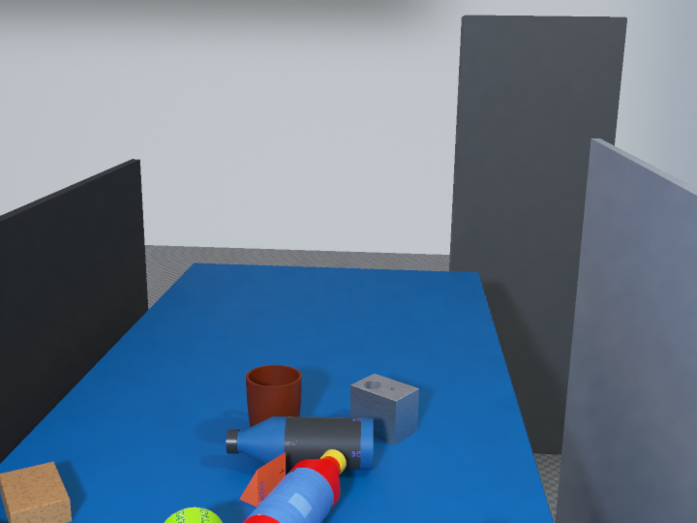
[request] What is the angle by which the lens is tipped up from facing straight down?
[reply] 75°.
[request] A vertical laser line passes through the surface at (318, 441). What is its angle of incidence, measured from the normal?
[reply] 58°.
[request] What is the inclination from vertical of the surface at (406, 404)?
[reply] 0°.
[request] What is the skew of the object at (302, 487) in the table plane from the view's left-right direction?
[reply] 68°.
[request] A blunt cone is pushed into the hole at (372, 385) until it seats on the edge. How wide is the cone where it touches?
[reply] 1.0 inches.
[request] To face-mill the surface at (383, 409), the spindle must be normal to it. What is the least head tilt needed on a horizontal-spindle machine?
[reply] 0°.
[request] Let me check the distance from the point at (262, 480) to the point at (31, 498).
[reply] 9.9 inches.
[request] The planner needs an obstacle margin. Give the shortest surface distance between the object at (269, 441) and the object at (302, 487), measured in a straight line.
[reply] 0.3 inches.
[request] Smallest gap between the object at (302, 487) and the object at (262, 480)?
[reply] 0.9 inches.
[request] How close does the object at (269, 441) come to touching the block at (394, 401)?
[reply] 1.5 inches.
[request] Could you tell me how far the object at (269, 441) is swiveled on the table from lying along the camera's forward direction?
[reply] 90°.
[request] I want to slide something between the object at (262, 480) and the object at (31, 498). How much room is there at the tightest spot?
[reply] 7.3 inches.
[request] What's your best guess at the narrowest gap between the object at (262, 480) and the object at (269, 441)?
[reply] 0.6 inches.
